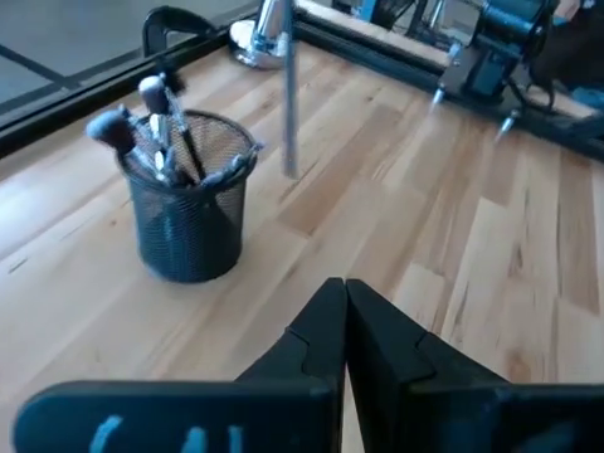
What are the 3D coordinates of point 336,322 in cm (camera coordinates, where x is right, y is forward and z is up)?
(0.7, 7.8, -1.8)

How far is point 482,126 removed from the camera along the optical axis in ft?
1.88

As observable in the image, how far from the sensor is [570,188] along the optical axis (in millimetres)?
502

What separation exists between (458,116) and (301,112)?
238 millimetres

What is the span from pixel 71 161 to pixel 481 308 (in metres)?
0.39

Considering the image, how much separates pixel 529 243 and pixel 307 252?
23.8 cm

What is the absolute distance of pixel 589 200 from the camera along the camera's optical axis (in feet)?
1.61

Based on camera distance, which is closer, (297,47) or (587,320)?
(587,320)

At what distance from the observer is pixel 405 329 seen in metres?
0.07

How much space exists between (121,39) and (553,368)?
2646 millimetres

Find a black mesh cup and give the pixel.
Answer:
(186, 194)

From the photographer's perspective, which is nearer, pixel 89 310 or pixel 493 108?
pixel 89 310

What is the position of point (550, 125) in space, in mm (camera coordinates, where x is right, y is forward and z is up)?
(353, 567, 144)

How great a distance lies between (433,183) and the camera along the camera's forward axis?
0.46 meters

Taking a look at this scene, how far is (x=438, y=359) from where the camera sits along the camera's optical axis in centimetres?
6.4

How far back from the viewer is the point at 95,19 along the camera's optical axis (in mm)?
2455

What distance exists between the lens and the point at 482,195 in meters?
0.46

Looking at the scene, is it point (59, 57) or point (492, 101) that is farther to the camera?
point (59, 57)
